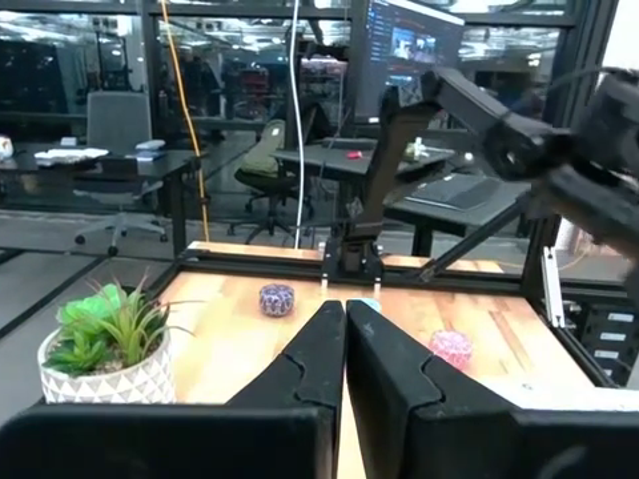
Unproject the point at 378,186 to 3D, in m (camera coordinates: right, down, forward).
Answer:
(0.103, -0.093, 0.769)

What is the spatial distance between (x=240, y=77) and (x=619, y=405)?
3574 mm

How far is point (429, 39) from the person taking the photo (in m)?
1.48

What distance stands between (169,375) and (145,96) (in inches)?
128.34

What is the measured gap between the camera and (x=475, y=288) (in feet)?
2.96

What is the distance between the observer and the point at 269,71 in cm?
348.7

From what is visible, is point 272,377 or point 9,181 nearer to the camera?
point 272,377

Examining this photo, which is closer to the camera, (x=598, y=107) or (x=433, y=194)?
(x=598, y=107)

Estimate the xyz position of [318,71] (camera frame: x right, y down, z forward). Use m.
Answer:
(-0.009, -1.268, 3.256)

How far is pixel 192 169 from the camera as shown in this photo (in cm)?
247.8

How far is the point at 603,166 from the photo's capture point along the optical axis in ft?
1.35

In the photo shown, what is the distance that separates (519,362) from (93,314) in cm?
61.7

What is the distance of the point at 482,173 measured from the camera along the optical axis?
1.63 m

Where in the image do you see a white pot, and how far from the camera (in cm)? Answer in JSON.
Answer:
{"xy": [111, 349], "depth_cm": 43.2}

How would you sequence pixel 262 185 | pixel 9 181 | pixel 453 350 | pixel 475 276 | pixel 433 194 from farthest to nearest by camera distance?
pixel 9 181 > pixel 262 185 > pixel 433 194 > pixel 475 276 > pixel 453 350

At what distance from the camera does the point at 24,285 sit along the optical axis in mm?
2490

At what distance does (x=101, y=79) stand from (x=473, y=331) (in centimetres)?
370.8

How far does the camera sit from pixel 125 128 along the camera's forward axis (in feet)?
10.36
